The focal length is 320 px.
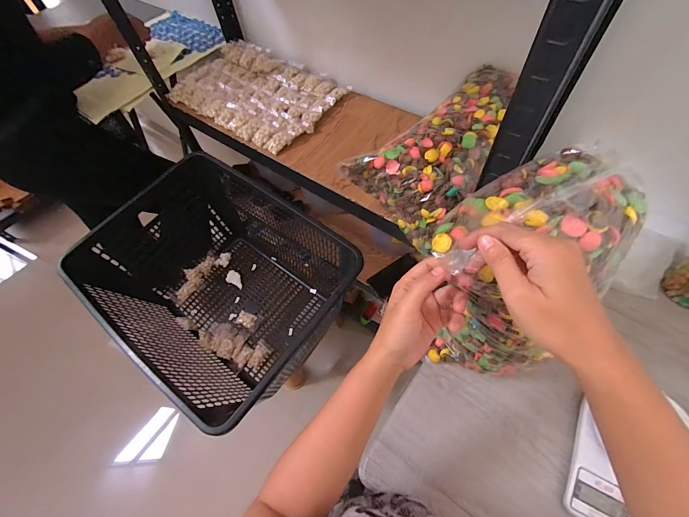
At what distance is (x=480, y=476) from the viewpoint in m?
0.480

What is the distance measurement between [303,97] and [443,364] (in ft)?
2.347

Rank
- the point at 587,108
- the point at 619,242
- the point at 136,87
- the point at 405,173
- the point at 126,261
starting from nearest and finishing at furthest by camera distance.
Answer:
the point at 619,242 → the point at 405,173 → the point at 587,108 → the point at 126,261 → the point at 136,87

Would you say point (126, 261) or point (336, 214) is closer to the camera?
point (126, 261)

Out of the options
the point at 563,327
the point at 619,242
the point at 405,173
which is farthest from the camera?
the point at 405,173

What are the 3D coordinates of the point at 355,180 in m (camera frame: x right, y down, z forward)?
(0.019, -0.134, 0.538)

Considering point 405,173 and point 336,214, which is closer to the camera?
point 405,173

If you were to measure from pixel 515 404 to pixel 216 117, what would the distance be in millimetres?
892

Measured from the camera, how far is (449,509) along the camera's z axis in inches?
17.85

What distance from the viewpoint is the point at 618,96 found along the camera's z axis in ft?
1.865

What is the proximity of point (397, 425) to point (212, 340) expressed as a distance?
1.910 ft

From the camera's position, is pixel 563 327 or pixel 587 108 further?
pixel 587 108

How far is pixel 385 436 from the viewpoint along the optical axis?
0.505 metres

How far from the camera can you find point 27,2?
156.3cm

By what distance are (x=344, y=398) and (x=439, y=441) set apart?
28.4 cm

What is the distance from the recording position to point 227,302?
954mm

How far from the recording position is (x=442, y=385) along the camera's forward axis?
1.732 feet

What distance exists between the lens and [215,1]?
34.49 inches

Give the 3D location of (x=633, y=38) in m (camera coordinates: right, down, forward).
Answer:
(0.469, -0.358, 0.513)

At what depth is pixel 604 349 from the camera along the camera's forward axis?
19.9 cm

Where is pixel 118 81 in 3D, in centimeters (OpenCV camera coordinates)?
(-64.7, -50.7, 90.3)

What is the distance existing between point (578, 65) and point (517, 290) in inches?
18.51

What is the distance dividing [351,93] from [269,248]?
509 millimetres
